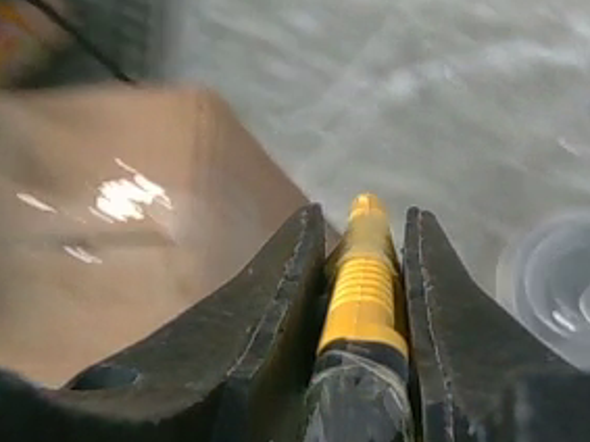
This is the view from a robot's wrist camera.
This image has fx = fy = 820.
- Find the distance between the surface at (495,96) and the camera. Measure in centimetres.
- approximately 45.8 cm
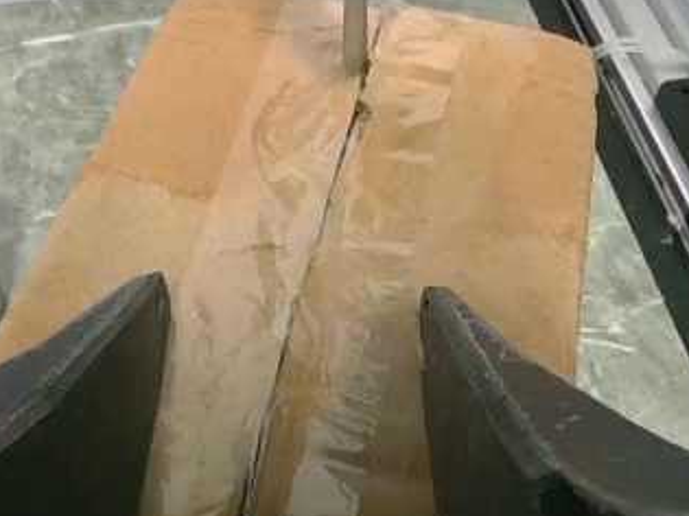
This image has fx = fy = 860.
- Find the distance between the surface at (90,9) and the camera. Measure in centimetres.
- approximately 51.4 cm
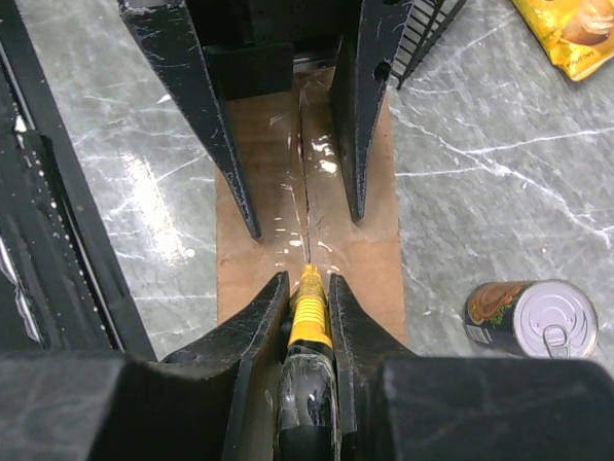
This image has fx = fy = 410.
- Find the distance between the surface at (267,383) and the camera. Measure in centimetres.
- approximately 8.6 cm
